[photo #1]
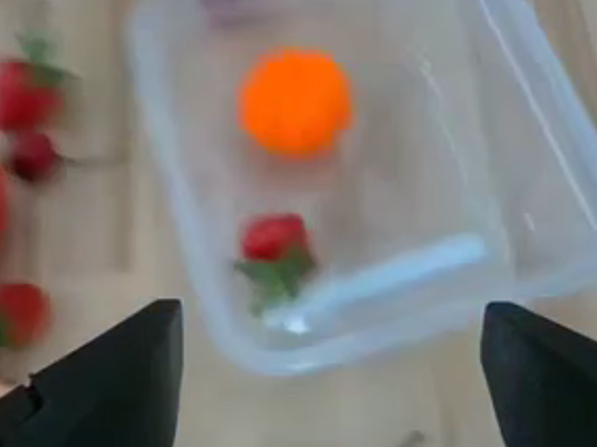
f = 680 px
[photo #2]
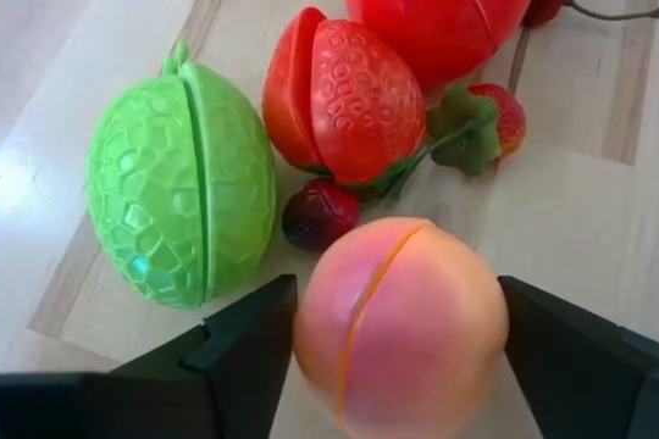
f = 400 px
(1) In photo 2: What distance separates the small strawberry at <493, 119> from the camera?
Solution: 11.8 cm
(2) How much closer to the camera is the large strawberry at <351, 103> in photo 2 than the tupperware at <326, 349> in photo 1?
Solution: 13.0 cm
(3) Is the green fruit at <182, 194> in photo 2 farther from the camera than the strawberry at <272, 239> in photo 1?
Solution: No
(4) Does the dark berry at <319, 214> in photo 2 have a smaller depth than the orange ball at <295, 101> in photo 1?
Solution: Yes
